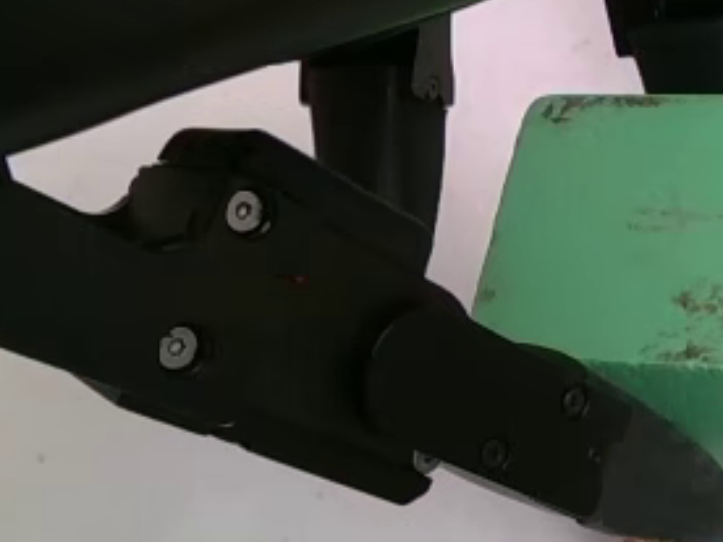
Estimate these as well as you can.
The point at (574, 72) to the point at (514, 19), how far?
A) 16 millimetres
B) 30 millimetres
B)
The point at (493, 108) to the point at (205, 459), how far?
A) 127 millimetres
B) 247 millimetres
A)
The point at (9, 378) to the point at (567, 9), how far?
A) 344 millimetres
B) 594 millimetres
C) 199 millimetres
C)
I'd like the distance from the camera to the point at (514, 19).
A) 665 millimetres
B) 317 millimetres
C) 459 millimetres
B)
